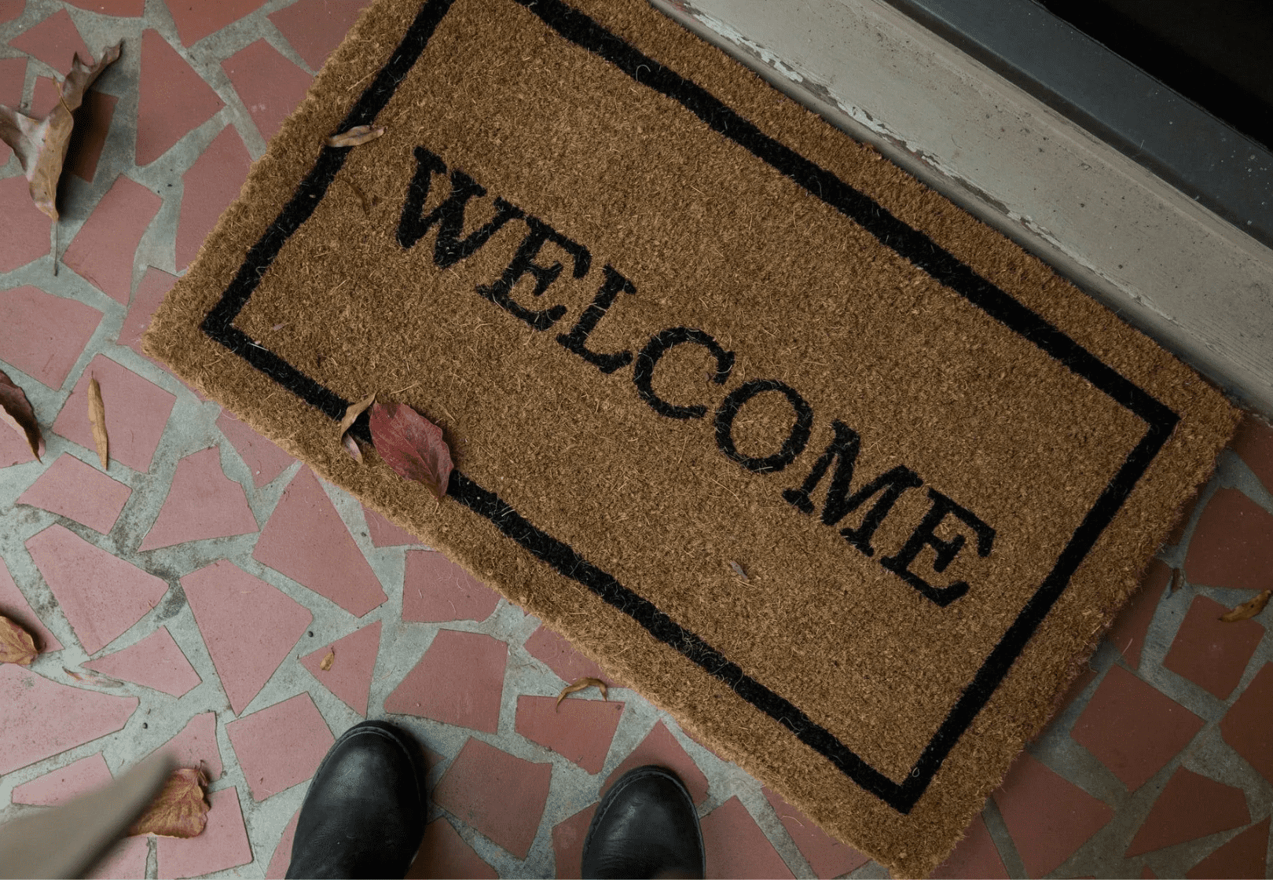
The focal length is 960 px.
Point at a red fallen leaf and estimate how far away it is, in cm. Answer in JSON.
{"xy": [412, 446], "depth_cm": 75.3}
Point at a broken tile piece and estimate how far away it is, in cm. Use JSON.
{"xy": [243, 627], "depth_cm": 77.8}
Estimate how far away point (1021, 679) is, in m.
0.756
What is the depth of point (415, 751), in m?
0.778
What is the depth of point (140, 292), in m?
0.782
